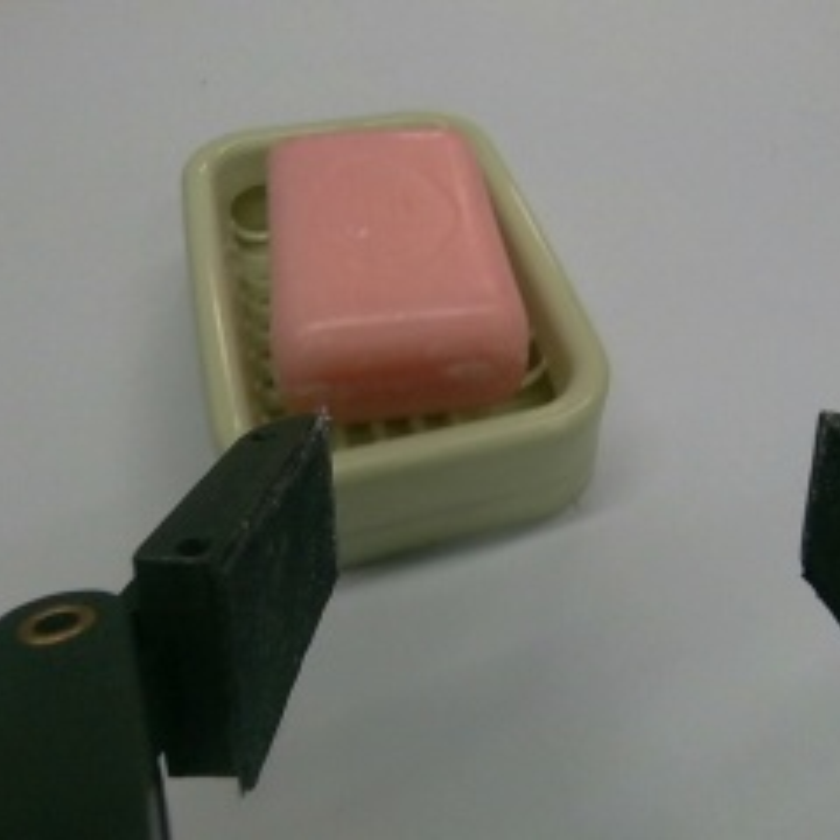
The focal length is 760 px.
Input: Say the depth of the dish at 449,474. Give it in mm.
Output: 154 millimetres
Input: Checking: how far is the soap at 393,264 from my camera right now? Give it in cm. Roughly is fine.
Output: 16 centimetres
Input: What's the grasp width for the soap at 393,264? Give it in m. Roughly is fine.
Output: 0.05 metres
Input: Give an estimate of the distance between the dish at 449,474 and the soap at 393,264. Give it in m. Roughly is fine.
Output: 0.05 metres
